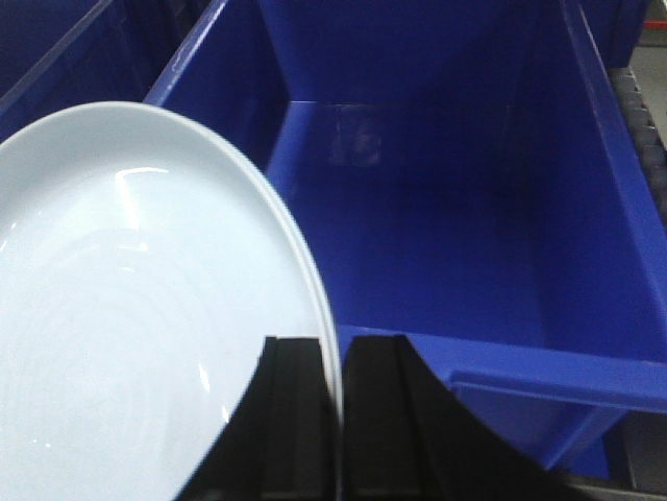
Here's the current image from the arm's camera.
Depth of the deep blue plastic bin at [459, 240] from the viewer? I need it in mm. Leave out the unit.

494

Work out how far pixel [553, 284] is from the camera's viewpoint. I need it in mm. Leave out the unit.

415

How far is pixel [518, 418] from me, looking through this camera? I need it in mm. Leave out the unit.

279

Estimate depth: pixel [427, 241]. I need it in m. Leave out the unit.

0.496

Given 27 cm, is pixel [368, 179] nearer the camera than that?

No.

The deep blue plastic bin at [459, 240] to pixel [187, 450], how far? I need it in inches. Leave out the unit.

15.4

